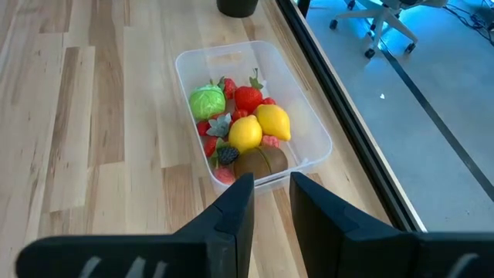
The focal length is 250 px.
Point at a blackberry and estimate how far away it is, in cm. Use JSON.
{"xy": [228, 154], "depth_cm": 31.0}
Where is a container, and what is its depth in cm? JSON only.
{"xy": [230, 61], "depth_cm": 40.0}
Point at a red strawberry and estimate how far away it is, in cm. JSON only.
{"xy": [203, 126], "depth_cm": 34.0}
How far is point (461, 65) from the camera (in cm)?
192.7
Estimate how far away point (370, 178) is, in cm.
34.8
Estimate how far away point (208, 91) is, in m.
0.342
